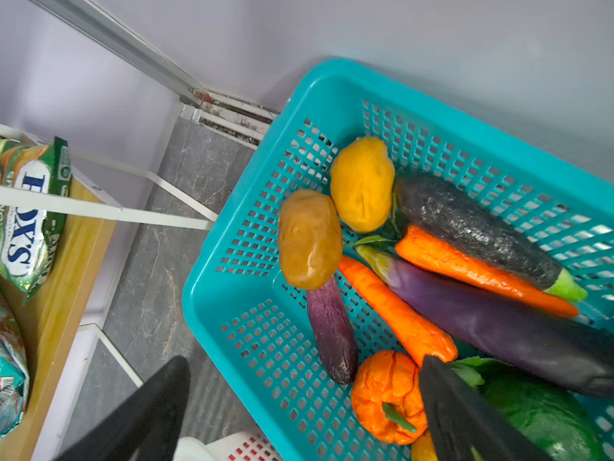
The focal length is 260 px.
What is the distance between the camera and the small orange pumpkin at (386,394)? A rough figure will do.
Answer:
0.22 m
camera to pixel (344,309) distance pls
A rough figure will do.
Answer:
0.28 m
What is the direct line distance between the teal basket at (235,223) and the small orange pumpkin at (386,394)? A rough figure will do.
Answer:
0.19 m
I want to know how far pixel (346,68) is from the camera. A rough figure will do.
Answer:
0.20 m
